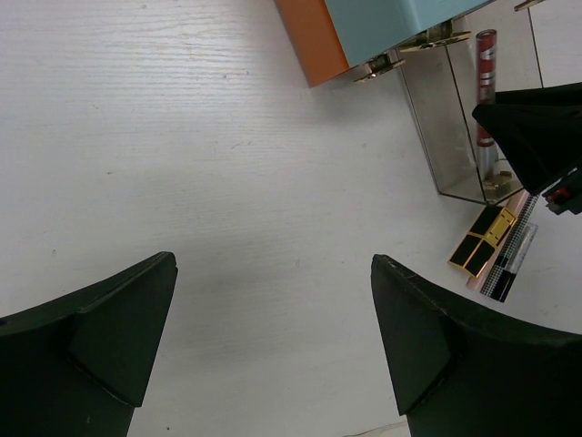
Prompt: For this image, determine the depth of the teal drawer box at column 391, row 18.
Response: 17.0 centimeters

Prompt: The teal drawer box at column 391, row 18 sits on which side of the fingers, left or right?
Response: Right

